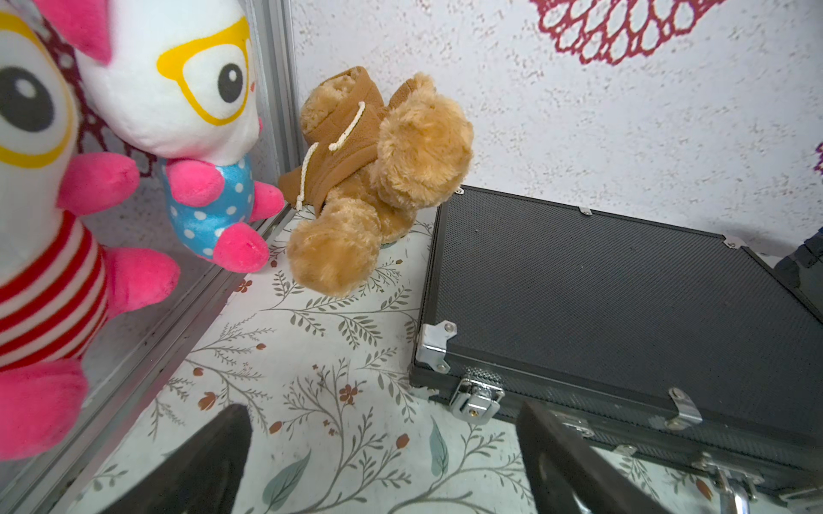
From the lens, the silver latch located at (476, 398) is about 6.8 inches away.
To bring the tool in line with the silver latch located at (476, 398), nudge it right.
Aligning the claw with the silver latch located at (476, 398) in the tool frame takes 2.0 inches to the right and 2.4 inches down.
